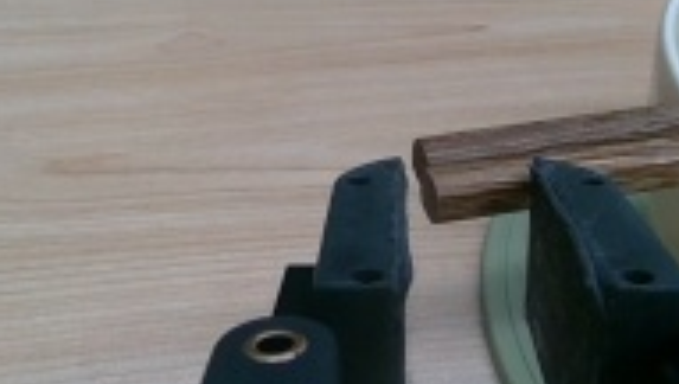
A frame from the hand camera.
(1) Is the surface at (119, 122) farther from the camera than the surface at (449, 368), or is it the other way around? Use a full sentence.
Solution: Of the surface at (119, 122) and the surface at (449, 368), the one sitting further away is the surface at (119, 122).
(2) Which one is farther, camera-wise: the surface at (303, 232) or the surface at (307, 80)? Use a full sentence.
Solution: Of the surface at (303, 232) and the surface at (307, 80), the one farther from the camera is the surface at (307, 80).
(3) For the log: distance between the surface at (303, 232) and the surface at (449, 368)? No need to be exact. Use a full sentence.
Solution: The segment joining the surface at (303, 232) and the surface at (449, 368) has a length of 5 centimetres.
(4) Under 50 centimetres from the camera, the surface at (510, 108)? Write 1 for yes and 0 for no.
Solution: 1
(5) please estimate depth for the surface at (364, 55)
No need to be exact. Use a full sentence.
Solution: As far as I can tell, the surface at (364, 55) is 26 centimetres from the camera.
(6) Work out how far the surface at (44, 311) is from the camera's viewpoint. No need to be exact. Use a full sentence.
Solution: The surface at (44, 311) is at a depth of 18 centimetres.
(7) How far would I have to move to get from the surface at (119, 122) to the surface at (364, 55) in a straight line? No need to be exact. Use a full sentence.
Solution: distance from the surface at (119, 122) to the surface at (364, 55) is roughly 8 centimetres
